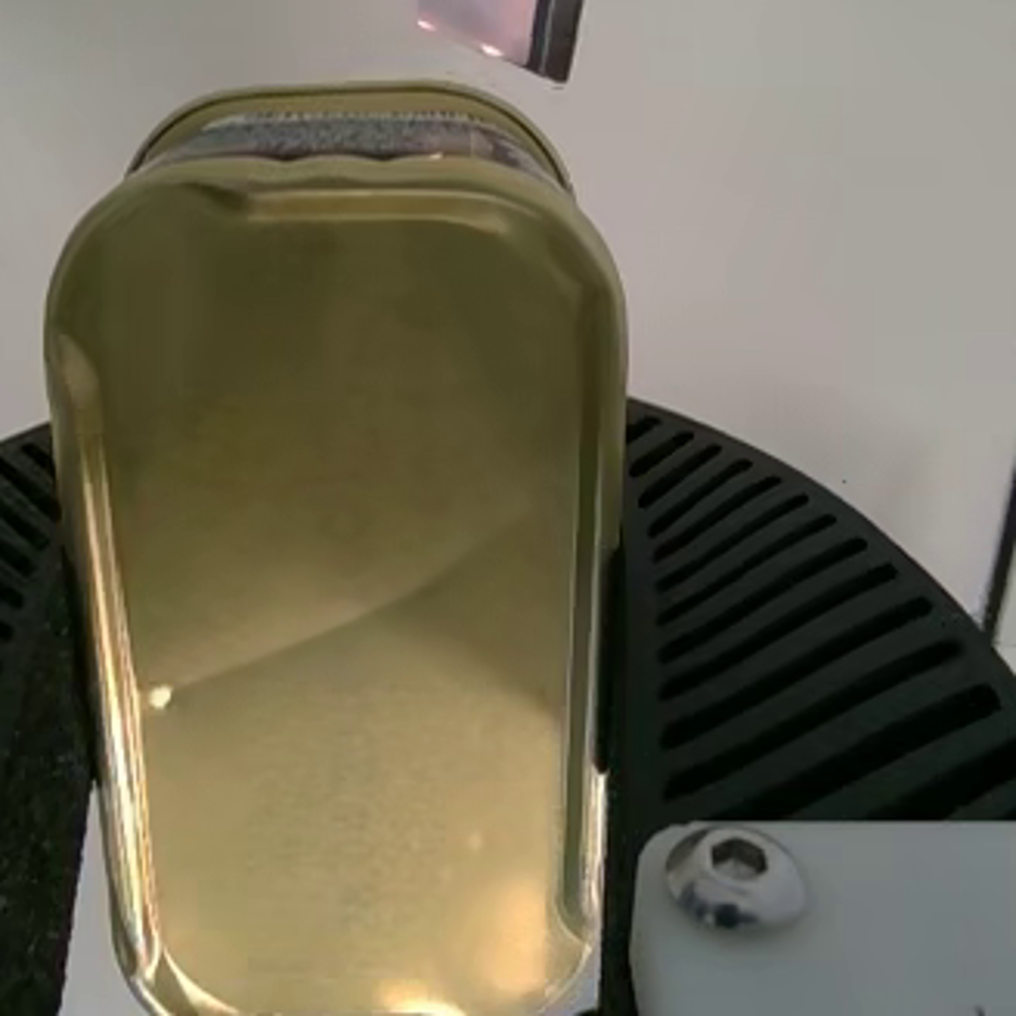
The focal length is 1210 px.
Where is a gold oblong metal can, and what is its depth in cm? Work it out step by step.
Location: (339, 311)
Endpoints: (83, 584), (608, 551)
Apparent size = √((608 - 83)² + (584 - 551)²) = 526 px
Real size ≈ 4.7 cm
Depth = focal length · real size / apparent size = 1210 · 4.7 / 526 = 10.8 cm
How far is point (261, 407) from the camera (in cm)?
10.2
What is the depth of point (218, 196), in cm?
9.6
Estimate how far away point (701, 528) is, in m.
0.11
